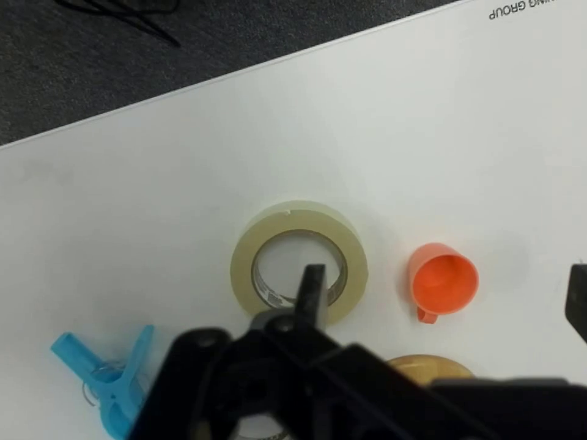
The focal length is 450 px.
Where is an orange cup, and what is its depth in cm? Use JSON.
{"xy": [442, 272], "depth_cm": 42.1}
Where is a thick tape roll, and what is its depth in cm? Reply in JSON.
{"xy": [298, 217], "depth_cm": 36.6}
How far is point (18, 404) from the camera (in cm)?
42.6
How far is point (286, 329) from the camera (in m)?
0.113
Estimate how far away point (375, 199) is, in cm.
39.6
